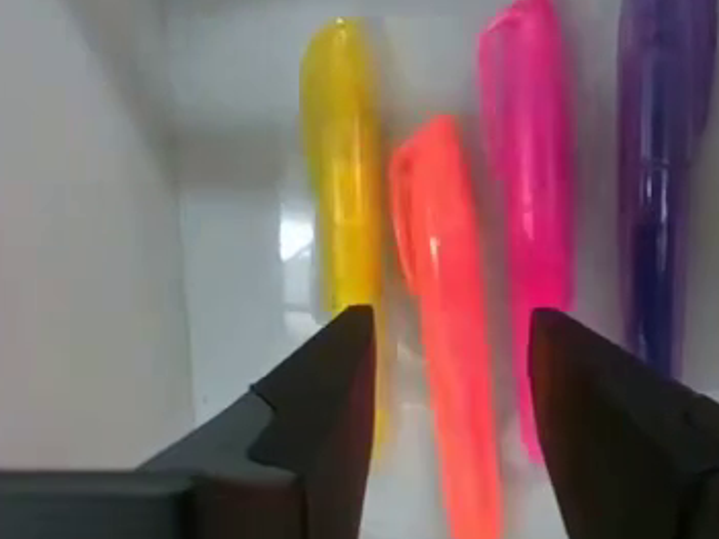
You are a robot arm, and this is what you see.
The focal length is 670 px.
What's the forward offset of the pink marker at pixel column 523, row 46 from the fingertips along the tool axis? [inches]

0.9 in

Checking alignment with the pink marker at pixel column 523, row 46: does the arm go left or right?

Right

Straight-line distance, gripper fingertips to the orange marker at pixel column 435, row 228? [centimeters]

2.5 cm

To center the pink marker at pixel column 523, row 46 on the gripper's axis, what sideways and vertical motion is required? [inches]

0.4 in to the right, 1.8 in up

